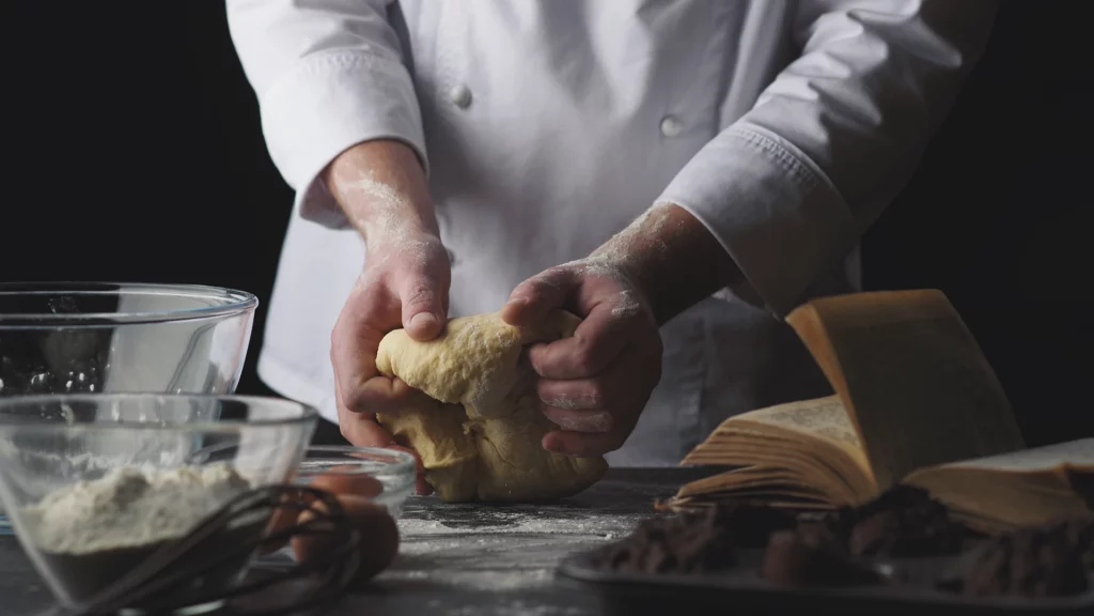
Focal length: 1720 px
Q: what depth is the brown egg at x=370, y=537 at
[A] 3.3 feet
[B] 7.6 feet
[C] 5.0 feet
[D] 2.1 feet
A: A
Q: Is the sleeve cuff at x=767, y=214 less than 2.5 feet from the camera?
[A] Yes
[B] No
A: B
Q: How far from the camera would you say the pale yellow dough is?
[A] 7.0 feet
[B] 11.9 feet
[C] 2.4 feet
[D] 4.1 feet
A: D
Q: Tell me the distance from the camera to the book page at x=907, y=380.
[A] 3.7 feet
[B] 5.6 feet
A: A
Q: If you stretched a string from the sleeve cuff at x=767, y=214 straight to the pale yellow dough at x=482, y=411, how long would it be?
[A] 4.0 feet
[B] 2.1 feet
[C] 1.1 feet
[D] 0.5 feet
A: C
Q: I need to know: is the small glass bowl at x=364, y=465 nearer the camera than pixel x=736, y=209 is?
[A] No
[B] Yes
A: B
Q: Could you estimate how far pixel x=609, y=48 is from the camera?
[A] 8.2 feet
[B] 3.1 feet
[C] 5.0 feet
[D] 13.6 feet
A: C
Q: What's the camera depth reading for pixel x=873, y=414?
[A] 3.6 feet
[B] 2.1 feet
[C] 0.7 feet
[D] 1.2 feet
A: A
